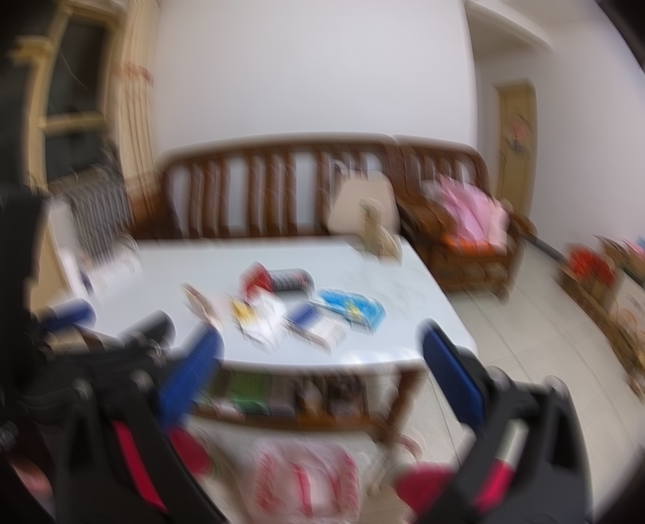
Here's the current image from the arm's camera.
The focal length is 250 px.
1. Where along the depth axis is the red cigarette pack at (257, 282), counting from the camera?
18.7 in
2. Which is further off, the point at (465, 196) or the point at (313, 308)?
The point at (465, 196)
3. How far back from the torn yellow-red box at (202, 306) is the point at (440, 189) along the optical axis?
39.2 in
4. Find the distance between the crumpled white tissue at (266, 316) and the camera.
15.3 in
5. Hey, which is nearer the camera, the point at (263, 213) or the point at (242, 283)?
The point at (242, 283)
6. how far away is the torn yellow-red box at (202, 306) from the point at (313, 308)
7.6 in
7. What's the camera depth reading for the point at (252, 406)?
22.0 in
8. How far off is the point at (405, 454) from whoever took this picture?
19.5 in
